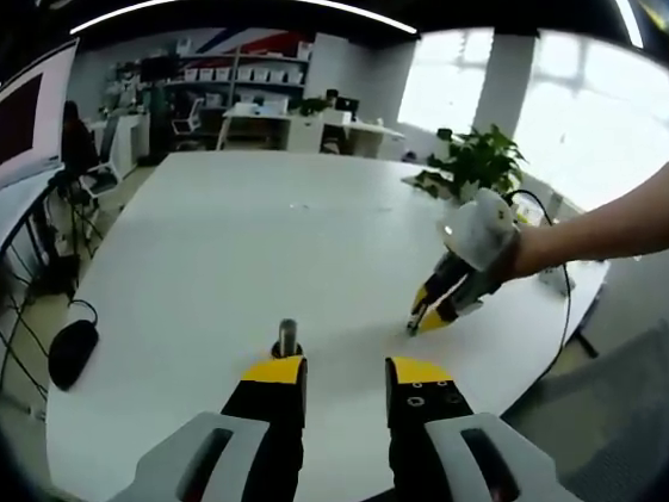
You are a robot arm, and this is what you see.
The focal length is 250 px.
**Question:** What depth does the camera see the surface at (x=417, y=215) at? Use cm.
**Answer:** 73.9

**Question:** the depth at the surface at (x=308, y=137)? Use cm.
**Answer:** 270.4

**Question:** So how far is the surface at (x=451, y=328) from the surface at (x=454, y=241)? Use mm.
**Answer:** 200

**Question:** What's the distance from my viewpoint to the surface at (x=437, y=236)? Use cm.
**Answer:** 63.5

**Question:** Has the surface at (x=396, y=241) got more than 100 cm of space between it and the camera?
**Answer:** Nope.

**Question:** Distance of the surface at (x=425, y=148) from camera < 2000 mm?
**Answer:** Nope.

